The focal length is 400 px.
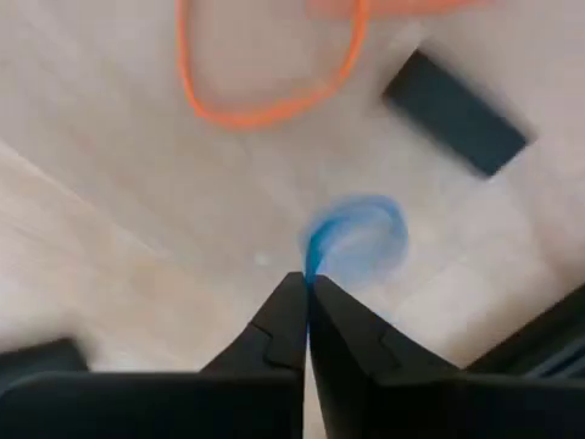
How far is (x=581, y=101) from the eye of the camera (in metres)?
0.155

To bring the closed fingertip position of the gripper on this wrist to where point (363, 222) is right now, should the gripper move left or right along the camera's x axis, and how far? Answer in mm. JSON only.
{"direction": "right", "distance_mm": 24}

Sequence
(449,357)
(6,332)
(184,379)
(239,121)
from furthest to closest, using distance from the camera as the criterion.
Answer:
(449,357), (6,332), (239,121), (184,379)

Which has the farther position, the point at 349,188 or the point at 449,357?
the point at 449,357

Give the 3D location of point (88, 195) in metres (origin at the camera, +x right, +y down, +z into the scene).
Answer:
(-0.076, -0.009, 0.144)

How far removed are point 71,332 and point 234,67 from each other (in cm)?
13.2

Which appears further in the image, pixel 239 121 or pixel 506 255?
pixel 506 255

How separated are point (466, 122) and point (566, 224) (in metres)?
0.080

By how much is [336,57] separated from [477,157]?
0.064 m

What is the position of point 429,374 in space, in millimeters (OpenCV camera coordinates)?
(20, 22, 58)

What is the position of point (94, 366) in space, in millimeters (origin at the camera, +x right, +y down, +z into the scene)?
(-93, 69, 179)

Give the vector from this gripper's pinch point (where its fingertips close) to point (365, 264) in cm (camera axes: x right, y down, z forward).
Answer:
(2.6, 0.0, 6.5)

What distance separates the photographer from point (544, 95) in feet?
0.500

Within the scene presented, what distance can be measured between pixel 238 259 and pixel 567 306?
0.163 m

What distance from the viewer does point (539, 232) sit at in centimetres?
18.0

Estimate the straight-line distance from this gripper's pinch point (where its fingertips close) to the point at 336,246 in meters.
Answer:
0.061

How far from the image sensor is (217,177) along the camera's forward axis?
0.148 metres

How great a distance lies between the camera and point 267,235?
0.531 feet

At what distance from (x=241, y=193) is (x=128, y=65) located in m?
0.059

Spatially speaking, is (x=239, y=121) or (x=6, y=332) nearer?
(x=239, y=121)

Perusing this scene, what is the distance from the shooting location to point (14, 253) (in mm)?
149

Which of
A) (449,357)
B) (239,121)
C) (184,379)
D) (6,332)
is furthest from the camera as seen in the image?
(449,357)

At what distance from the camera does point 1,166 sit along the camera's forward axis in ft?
0.442

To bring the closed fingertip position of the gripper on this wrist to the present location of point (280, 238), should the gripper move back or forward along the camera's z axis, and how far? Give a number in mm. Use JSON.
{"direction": "forward", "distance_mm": 54}

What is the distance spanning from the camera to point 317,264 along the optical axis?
171 mm

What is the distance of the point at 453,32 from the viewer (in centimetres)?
13.8

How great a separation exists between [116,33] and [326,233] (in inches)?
4.11
